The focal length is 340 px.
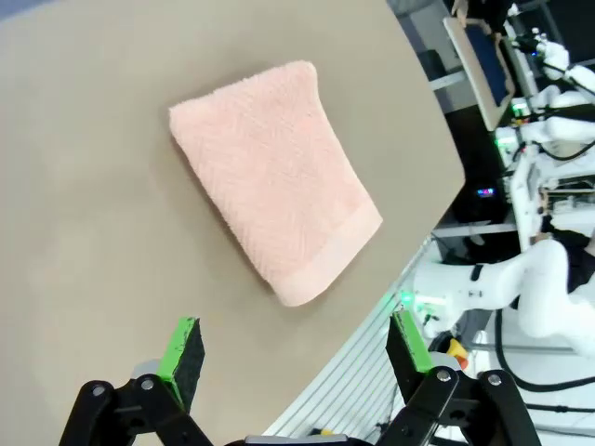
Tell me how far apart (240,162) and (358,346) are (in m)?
0.538

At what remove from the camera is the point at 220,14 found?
39.7 cm

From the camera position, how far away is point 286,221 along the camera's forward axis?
357 mm

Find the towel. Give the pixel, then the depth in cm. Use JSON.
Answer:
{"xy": [274, 171], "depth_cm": 35.4}

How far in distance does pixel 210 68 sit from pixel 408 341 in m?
0.392

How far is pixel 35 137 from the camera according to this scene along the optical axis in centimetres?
24.9

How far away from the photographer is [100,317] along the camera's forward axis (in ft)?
0.918

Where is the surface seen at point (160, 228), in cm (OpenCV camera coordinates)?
(-14.1, 0.0, 33.0)

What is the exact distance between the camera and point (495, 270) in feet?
2.321

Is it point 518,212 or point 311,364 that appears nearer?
point 311,364

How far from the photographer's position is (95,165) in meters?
0.290

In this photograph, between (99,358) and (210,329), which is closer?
(99,358)

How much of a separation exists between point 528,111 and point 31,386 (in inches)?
107.01

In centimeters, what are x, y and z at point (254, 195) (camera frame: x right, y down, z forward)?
(-4.3, -3.3, 34.1)

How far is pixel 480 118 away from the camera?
152.7cm

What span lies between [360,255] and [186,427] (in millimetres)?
465

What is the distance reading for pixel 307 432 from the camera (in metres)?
0.603

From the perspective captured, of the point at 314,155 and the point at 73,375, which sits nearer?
the point at 73,375
